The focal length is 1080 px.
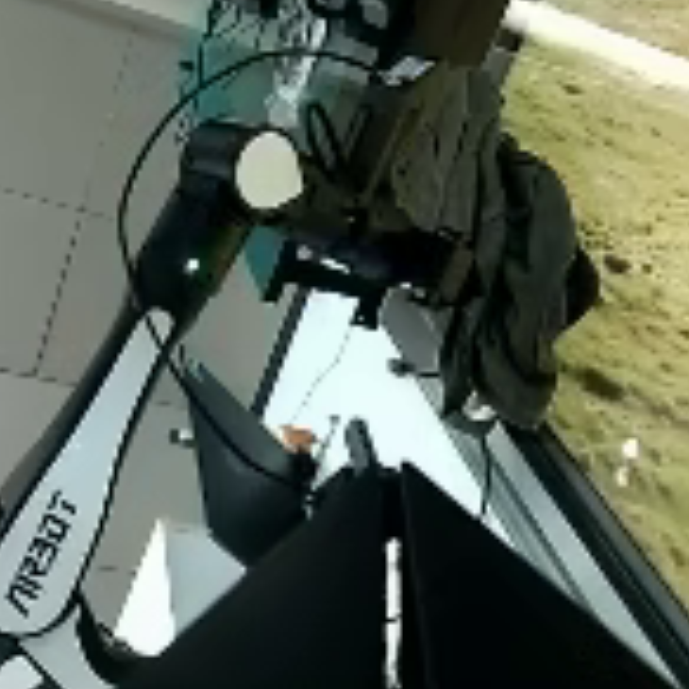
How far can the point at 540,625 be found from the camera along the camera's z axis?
11.3 cm

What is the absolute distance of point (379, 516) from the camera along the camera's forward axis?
0.14m

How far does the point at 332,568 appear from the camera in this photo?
12.5cm

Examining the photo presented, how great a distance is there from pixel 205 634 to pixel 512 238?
72.0 cm

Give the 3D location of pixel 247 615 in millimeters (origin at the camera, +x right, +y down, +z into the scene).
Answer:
(-10, 29, 113)

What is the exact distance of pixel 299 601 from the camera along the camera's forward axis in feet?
0.38

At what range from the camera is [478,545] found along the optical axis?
134 mm

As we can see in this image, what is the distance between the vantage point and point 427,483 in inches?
6.16

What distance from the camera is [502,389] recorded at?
31.47 inches

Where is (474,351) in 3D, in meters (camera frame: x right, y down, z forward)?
(0.096, 0.005, 0.809)

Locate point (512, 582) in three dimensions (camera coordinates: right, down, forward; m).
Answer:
(0.019, 0.027, 0.123)

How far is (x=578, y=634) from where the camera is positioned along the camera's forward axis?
0.364 feet

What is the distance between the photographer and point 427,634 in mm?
114
